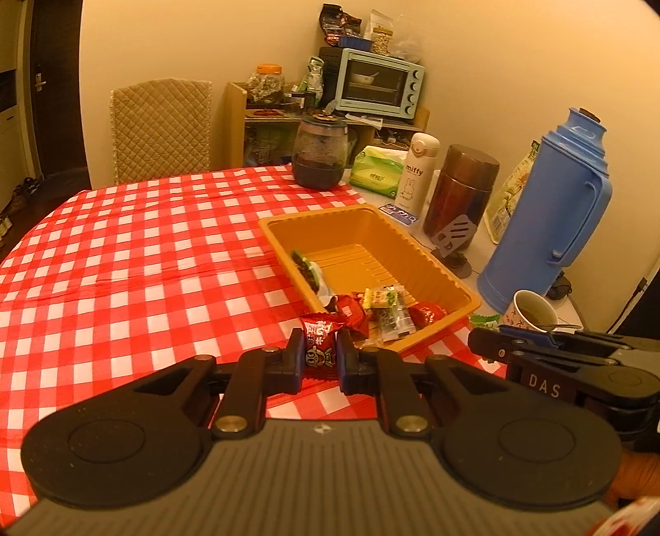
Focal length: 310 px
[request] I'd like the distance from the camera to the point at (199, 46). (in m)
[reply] 1.052 m
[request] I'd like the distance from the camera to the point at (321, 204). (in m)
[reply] 0.640 m
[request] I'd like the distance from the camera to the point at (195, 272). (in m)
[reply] 0.424 m
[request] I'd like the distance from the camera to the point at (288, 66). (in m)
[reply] 1.271 m
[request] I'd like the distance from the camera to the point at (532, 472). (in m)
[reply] 0.037 m
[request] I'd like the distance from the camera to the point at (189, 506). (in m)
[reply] 0.035 m
